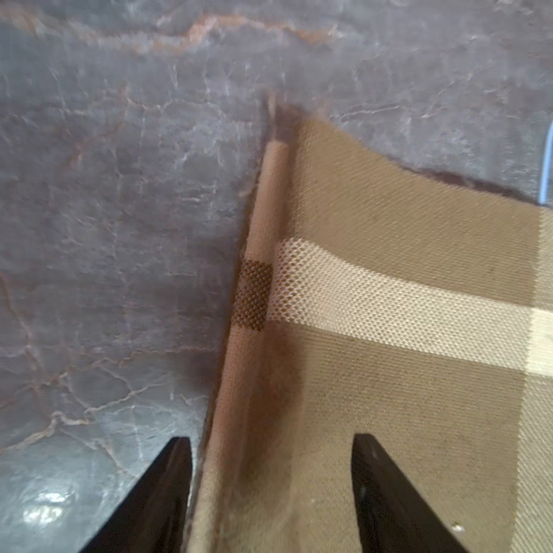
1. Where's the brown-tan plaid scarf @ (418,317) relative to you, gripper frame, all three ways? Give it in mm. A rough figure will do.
Right: 72 mm, up: 2 mm, forward: 64 mm.
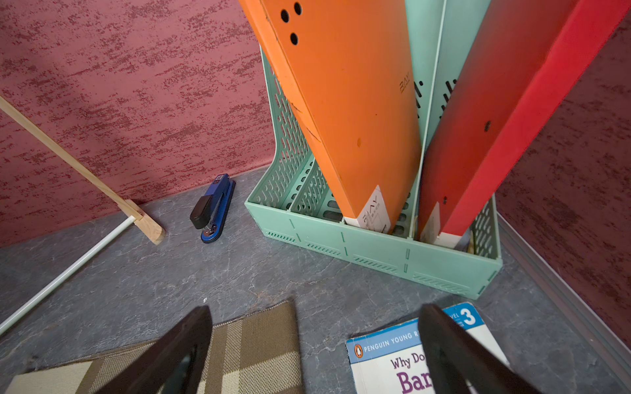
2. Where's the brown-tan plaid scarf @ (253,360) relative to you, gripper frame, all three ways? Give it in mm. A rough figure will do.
Left: 76 mm, down: 215 mm, forward: 101 mm.
